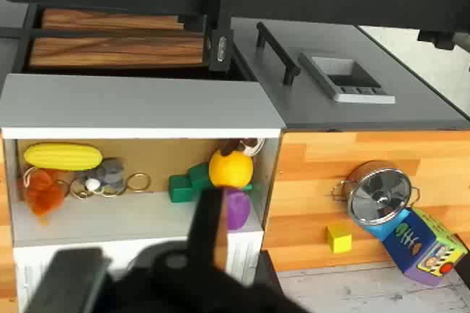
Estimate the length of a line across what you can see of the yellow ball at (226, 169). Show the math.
True span ≈ 6.3 cm
Edge pixels: (209, 169), (252, 169)
Apparent span = 252 - 209 = 43 px
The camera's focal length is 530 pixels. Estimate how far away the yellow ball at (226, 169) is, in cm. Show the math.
Distance = focal length × true span / apparent span = 530 × 6.3 / 43 = 77.7 cm
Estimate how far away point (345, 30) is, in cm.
115.2
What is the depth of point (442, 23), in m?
0.502
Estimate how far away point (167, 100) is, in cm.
71.3
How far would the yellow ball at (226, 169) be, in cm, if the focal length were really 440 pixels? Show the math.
Distance = focal length × true span / apparent span = 440 × 6.3 / 43 = 64.5 cm
